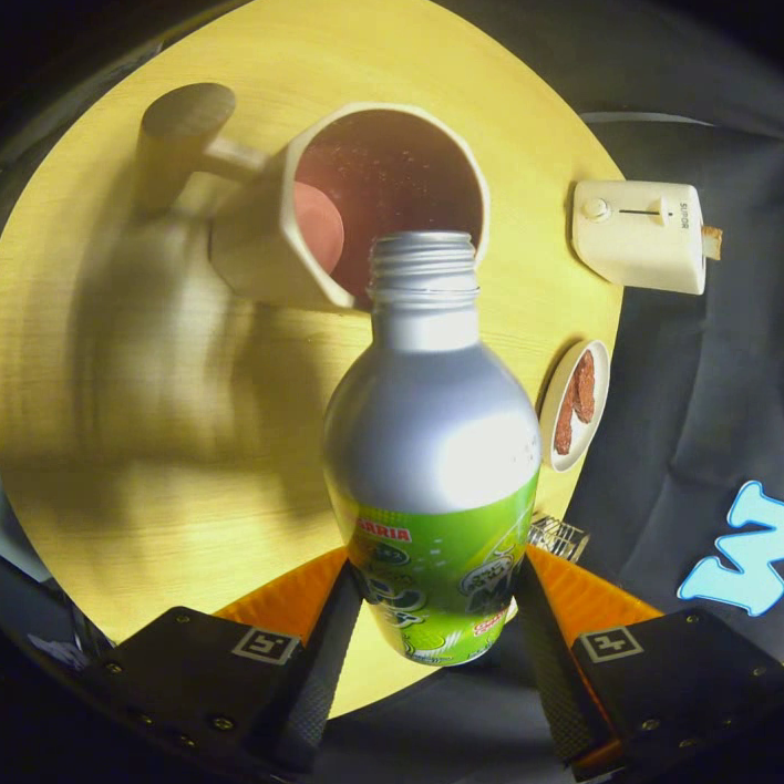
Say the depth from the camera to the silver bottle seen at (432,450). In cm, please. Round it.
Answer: about 8 centimetres
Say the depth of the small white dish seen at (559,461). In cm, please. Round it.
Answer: about 49 centimetres
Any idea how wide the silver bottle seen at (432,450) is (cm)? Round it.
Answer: about 6 centimetres
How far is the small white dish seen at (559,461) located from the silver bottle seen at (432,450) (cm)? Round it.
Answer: about 45 centimetres
